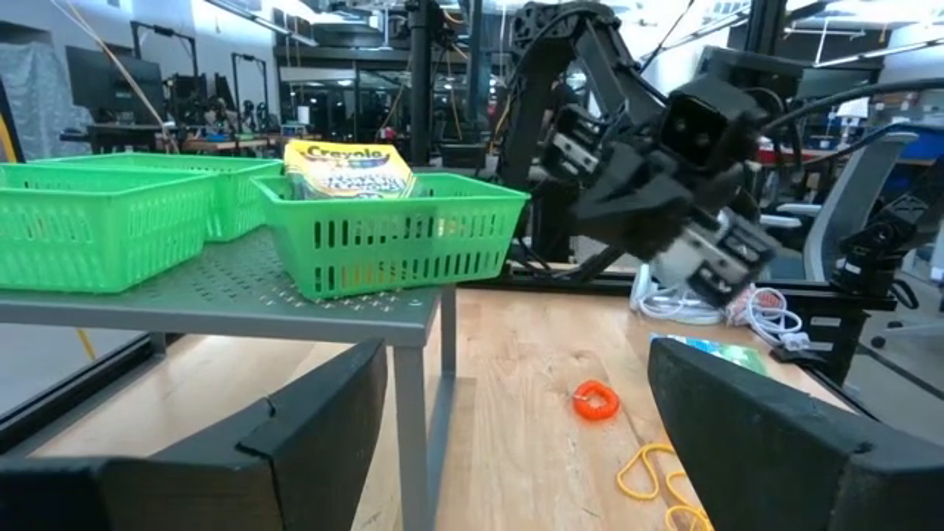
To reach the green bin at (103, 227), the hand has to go left.
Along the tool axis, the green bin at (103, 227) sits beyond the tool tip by 133mm.
